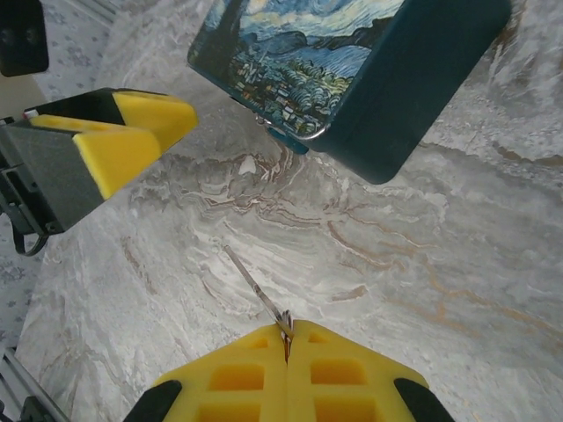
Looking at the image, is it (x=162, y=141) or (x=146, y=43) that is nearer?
(x=162, y=141)

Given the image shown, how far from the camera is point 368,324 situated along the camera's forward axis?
19.4 cm

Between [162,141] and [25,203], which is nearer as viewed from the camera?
[25,203]

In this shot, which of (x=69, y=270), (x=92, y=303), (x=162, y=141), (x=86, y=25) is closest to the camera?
(x=162, y=141)

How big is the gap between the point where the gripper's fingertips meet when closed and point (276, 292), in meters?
0.152

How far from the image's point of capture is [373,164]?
0.188m

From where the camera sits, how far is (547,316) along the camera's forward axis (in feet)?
0.470

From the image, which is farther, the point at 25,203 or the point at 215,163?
the point at 215,163

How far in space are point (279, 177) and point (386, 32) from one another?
14.4cm

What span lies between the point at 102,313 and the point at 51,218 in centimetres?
29.7

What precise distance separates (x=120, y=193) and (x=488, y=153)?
0.442 metres

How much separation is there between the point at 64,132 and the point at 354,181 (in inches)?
6.44

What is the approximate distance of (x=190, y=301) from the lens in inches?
12.08

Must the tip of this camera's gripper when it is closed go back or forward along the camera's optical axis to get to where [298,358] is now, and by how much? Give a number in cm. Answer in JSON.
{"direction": "back", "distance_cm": 2.2}

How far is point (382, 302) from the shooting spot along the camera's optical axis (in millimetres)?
192

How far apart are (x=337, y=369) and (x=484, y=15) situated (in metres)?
0.188

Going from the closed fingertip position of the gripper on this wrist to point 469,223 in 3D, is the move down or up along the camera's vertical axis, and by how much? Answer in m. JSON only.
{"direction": "up", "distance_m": 0.029}

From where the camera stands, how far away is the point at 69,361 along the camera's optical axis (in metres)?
0.443

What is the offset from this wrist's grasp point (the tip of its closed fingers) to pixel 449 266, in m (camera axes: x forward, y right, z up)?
(0.080, 0.083, 0.007)

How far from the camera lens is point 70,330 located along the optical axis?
46.4 centimetres

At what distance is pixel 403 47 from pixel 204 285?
0.774 feet

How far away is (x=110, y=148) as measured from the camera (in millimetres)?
170

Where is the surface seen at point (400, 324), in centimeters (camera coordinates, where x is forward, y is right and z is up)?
(18.2, 6.2, -6.1)

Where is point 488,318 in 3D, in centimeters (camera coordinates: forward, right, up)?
(15.7, 9.5, -5.0)

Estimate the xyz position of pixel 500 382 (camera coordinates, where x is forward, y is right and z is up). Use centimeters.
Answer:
(14.8, 9.4, -7.5)

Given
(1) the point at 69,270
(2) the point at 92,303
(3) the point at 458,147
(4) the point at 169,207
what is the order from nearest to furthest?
(3) the point at 458,147, (4) the point at 169,207, (2) the point at 92,303, (1) the point at 69,270

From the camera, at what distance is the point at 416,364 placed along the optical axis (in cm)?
17.2
